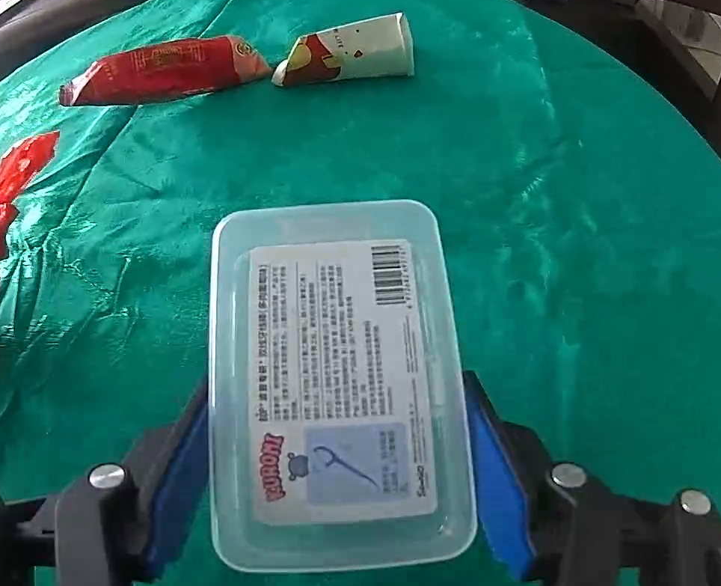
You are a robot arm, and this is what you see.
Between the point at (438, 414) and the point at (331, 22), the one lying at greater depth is the point at (331, 22).
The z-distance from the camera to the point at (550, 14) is 669mm.
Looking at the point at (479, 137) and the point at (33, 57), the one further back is the point at (33, 57).
